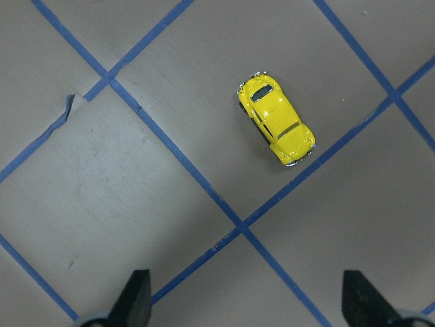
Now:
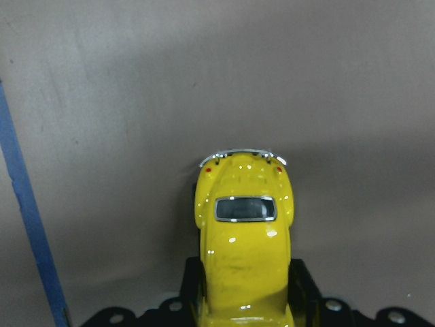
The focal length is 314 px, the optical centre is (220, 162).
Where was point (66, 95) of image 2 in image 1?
[167, 100]
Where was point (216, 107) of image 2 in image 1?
[232, 78]
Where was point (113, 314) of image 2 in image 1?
on the gripper
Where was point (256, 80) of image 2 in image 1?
[244, 59]
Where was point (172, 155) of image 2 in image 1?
[222, 107]
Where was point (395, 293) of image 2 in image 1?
[344, 127]
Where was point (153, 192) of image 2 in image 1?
[220, 126]
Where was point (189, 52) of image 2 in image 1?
[211, 60]
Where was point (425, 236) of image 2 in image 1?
[344, 95]
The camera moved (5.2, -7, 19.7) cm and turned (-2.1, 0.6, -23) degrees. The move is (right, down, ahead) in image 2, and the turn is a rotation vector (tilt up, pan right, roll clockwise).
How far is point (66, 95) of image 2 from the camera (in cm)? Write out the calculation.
In image 1: (167, 100)
Lens distortion: small
Without the rotation = (167, 100) rotated by (2.1, -0.6, 23) degrees = (194, 71)
Parallax in x = 194 − 66 = 128 px
Pixels from centre = 194 − 220 = -26 px
Depth = (focal length × move right − pixels from centre × move ahead) ÷ parallax = (314 × 5.2 − (-26) × 19.7) ÷ 128 = (1632.8 − (-512.2)) ÷ 128 = 2145 ÷ 128 = 16.8 cm
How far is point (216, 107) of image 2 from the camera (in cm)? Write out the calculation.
In image 1: (232, 78)
Lens distortion: small
Without the rotation = (232, 78) rotated by (2.1, -0.6, 23) degrees = (263, 77)
Parallax in x = 263 − 216 = 47 px
Pixels from centre = 263 − 220 = 43 px
Depth = (focal length × move right − pixels from centre × move ahead) ÷ parallax = (314 × 5.2 − 43 × 19.7) ÷ 47 = (1632.8 − 847.1) ÷ 47 = 785.7 ÷ 47 = 16.7 cm
